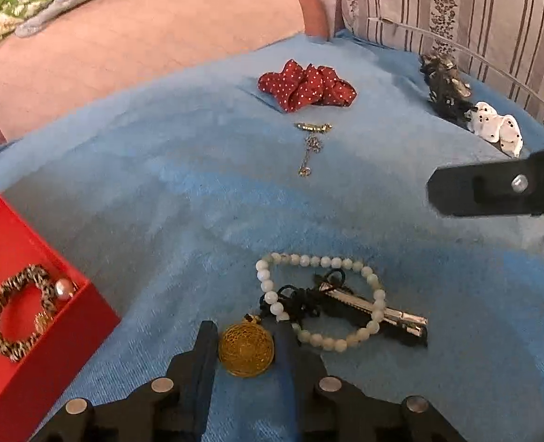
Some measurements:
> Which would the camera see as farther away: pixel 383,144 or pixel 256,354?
pixel 383,144
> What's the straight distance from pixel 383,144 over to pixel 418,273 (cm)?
13.5
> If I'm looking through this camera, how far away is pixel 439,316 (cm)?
12.6
